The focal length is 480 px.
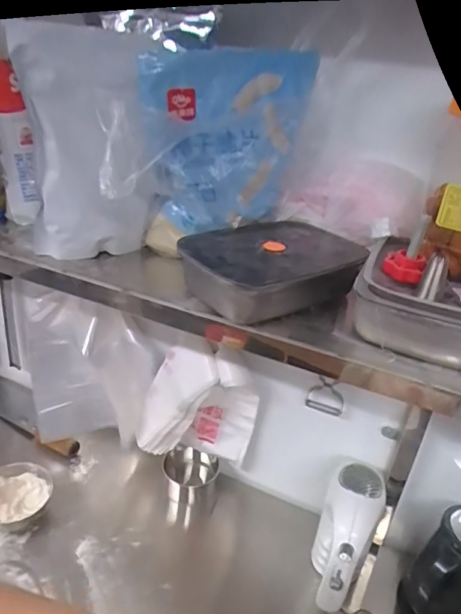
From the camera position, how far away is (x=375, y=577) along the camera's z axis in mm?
788

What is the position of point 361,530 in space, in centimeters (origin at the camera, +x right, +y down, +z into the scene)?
(16.7, 28.6, 61.1)

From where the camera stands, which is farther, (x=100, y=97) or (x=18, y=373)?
(x=18, y=373)

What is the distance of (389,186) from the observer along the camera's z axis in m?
0.524

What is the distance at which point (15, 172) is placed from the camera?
0.609 metres

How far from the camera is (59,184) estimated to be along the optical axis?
0.499 m

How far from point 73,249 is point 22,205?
12.9 cm

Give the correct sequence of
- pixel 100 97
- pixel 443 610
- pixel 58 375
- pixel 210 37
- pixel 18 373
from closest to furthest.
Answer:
pixel 100 97 → pixel 210 37 → pixel 443 610 → pixel 58 375 → pixel 18 373

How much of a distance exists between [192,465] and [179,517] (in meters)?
0.089

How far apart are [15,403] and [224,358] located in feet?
1.777

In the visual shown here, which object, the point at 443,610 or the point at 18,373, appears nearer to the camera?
the point at 443,610

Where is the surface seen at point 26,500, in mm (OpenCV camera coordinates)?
(-332, 315, 779)

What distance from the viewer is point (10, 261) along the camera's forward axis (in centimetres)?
54.5

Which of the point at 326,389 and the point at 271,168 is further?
the point at 326,389

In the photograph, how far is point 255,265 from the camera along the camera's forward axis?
0.456m

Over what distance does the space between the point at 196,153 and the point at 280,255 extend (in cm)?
13.5

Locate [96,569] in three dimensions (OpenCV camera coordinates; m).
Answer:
(-0.199, 0.392, 0.714)

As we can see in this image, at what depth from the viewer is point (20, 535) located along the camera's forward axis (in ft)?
2.404

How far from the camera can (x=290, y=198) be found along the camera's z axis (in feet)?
1.868

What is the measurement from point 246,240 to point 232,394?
0.349 meters

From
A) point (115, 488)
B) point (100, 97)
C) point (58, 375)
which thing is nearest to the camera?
point (100, 97)

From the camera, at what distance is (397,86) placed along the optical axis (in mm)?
521

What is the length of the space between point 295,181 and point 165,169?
0.161 meters
